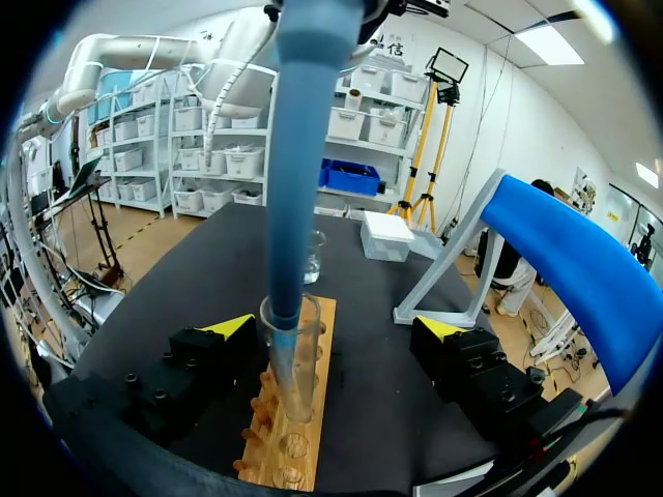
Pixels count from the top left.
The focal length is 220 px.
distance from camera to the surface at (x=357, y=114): 139.2 centimeters
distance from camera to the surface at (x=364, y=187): 170.9 centimeters
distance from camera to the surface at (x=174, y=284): 31.1 centimeters
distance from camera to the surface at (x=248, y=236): 49.6 centimeters
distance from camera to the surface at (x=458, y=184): 216.2 centimeters
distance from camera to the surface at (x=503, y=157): 194.3 centimeters
